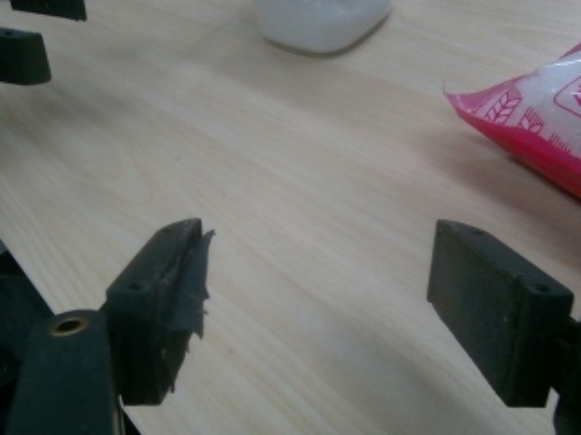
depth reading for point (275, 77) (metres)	0.231
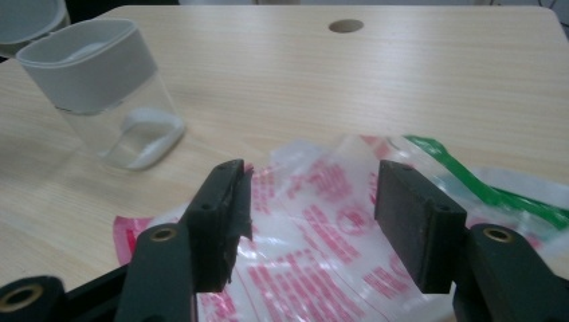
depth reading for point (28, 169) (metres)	0.282
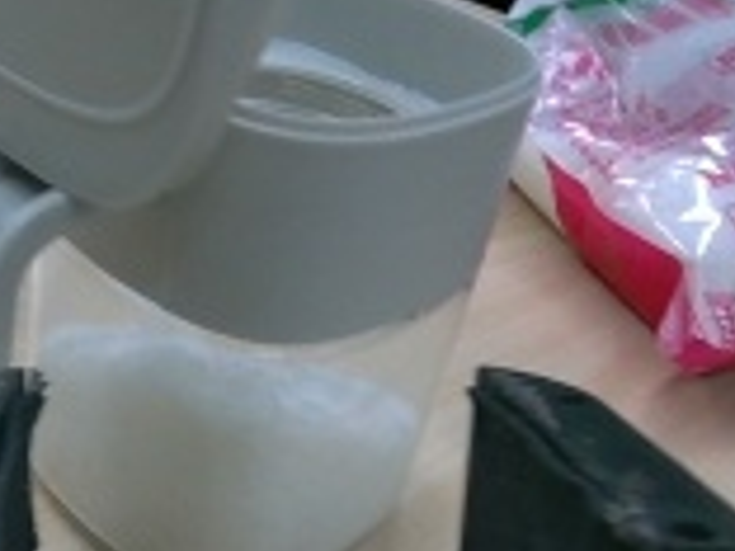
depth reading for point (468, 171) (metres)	0.168
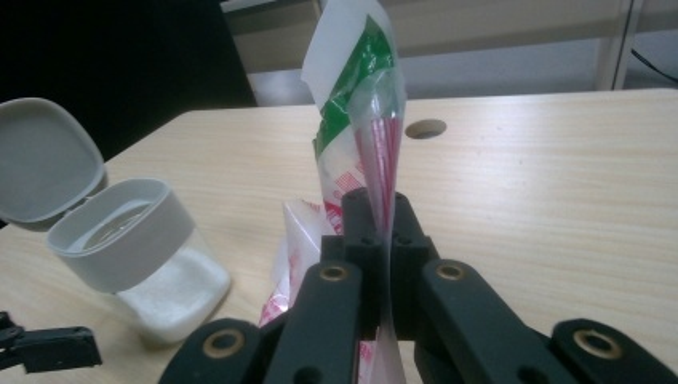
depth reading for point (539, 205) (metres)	0.281
